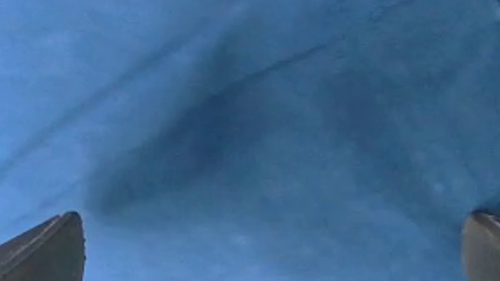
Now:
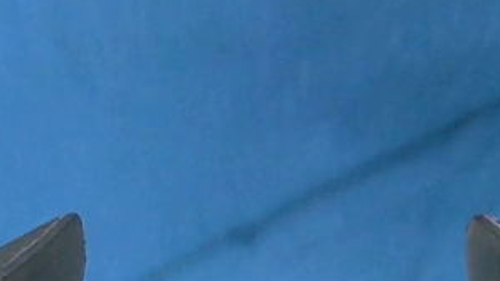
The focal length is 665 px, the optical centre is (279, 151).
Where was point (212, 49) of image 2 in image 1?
out of view
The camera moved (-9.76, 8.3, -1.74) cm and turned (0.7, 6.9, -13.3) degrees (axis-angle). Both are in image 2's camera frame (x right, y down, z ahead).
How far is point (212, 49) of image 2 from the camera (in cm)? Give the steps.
Match in image 1: out of view, so can't triangulate
Estimated depth ~ 21.8 cm
